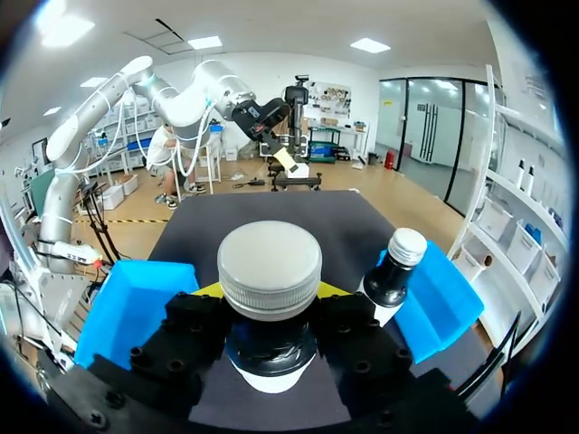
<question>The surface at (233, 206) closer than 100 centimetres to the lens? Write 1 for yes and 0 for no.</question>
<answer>1</answer>
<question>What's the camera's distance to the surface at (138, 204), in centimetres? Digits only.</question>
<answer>210.0</answer>
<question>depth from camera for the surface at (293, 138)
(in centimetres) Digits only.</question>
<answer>240.8</answer>
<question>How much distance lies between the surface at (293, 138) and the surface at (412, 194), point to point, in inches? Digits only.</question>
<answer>85.9</answer>
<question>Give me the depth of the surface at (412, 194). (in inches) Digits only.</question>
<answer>103.8</answer>
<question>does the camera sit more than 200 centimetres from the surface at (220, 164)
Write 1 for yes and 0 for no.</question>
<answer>1</answer>
